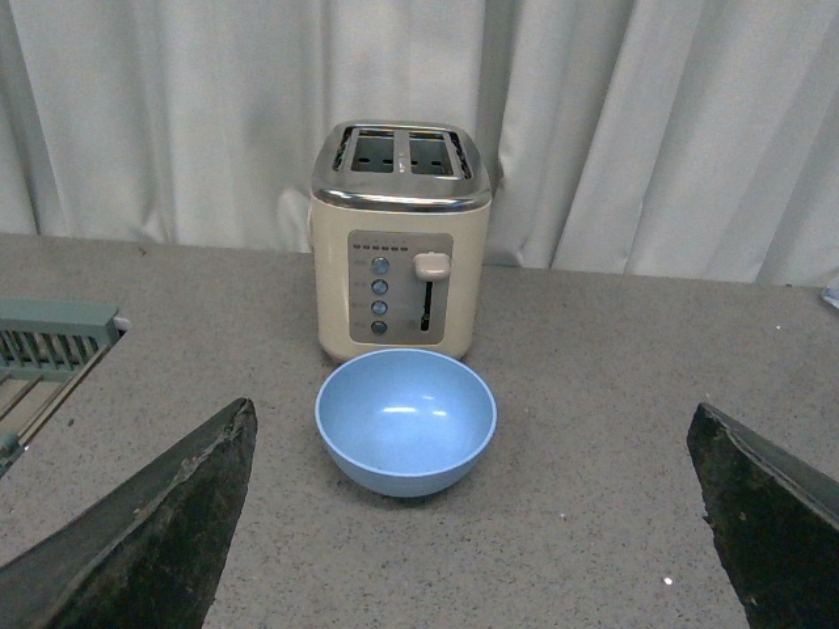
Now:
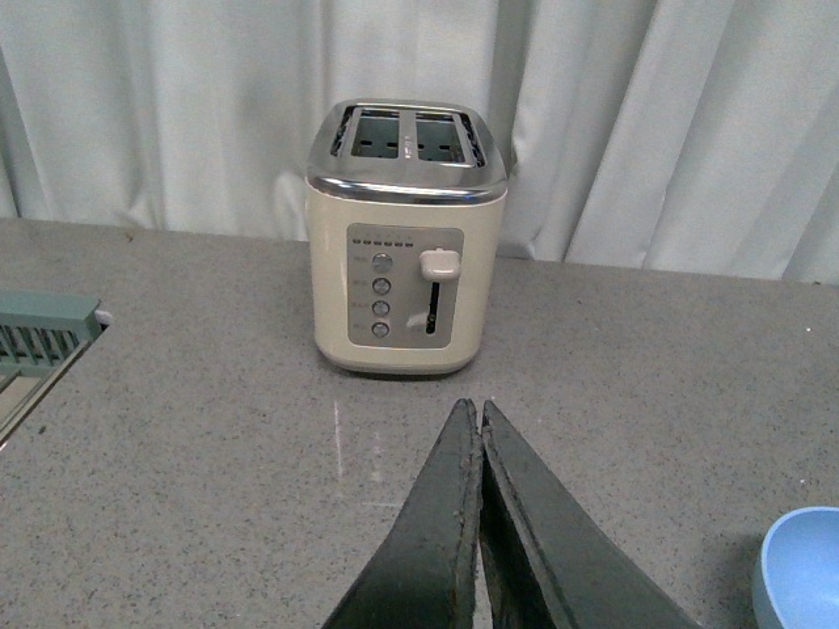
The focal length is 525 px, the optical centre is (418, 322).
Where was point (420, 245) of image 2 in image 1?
[413, 249]
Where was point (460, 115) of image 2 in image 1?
[450, 134]
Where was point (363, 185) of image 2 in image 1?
[362, 196]
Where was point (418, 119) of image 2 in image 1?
[411, 138]
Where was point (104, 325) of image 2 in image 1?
[122, 331]
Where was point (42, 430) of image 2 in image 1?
[71, 422]
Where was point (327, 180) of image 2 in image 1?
[329, 192]
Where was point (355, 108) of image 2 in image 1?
[354, 128]
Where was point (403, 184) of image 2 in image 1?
[398, 194]
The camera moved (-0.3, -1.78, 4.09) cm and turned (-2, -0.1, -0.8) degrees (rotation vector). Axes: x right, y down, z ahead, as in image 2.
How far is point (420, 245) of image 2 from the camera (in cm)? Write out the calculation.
Same point in image 1: (413, 249)
Lens distortion: small
With the camera's turn undone = (413, 249) rotated by (2, 0.1, 0.8) degrees = (415, 230)
Disparity in y = 230 - 245 = -15 px
Pixels from centre = 230 - 322 = -92 px
Depth = (focal length × move down - pixels from centre × move ahead) / disparity = (525 × (-1.78) - (-92) × 4.09) / (-15) = (-934.5 - (-376.28)) / (-15) = -558.22 / (-15) = 37.2 cm
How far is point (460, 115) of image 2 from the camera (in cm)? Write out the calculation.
Same point in image 1: (450, 134)
Lens distortion: small
With the camera's turn undone = (450, 134) rotated by (2, 0.1, 0.8) degrees = (454, 114)
Disparity in x = 454 - 460 = -6 px, too small to triangulate
Depth by eye ≈ 52.2 cm
